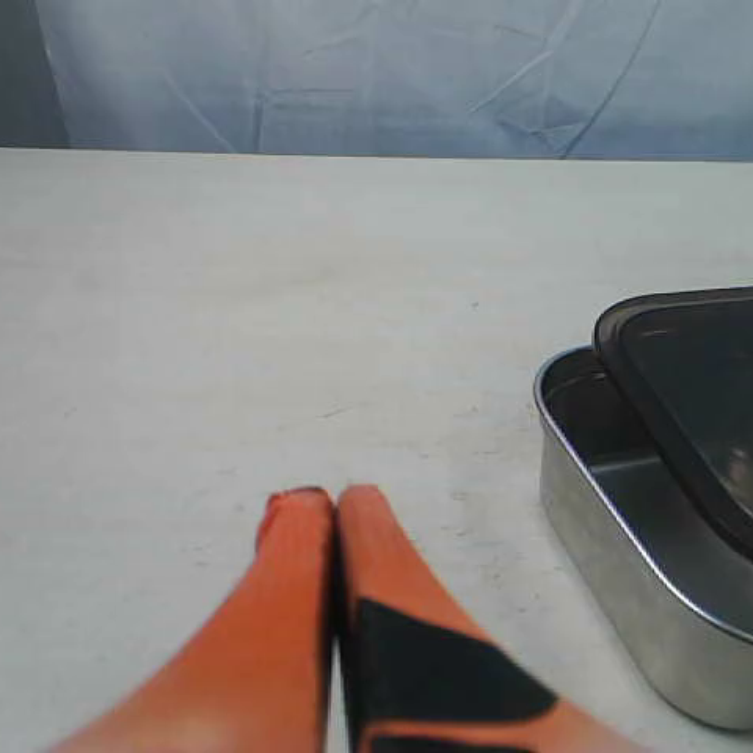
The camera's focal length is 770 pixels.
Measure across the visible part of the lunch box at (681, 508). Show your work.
Real size ≈ 15.4 cm
Edge pixels: (681, 292), (681, 711)
Apparent size = 711 − 292 = 419 px
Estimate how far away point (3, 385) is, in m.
0.410
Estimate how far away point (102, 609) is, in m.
0.301
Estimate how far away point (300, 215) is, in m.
0.571
